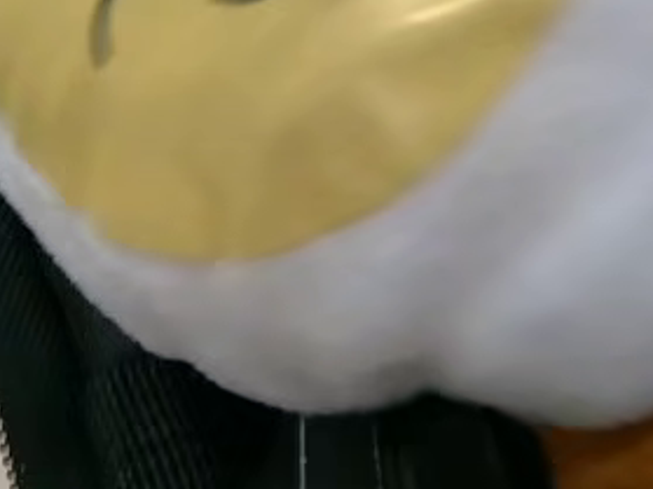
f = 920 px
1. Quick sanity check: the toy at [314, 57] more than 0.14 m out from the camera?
no
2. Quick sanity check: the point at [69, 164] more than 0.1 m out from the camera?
no
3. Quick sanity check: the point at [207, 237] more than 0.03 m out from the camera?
yes
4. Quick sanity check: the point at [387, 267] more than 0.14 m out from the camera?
no
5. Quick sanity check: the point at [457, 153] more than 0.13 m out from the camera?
no
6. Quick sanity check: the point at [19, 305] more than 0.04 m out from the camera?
yes
